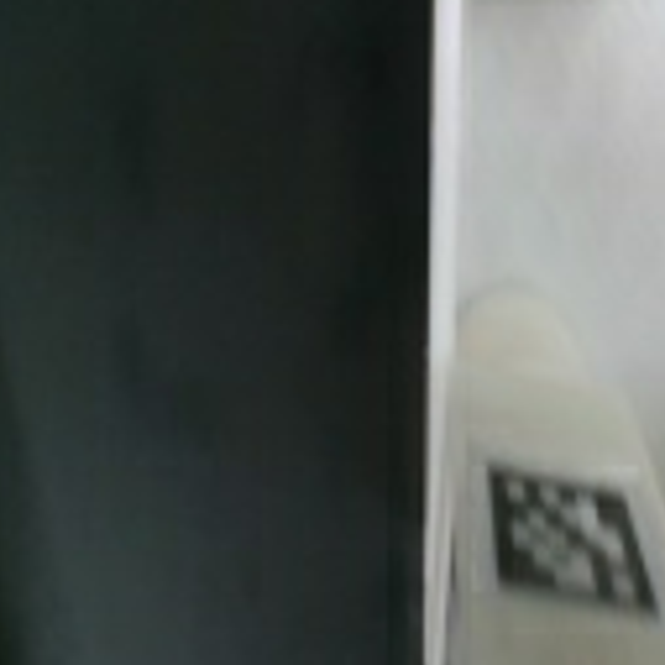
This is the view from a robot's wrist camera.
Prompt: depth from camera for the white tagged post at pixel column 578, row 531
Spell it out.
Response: eleven centimetres

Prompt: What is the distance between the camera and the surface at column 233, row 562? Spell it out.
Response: eighteen centimetres

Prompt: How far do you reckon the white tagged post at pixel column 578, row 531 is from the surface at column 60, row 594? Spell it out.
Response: twelve centimetres

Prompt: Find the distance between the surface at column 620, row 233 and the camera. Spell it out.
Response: sixteen centimetres

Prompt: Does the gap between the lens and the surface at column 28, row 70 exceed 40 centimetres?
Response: no

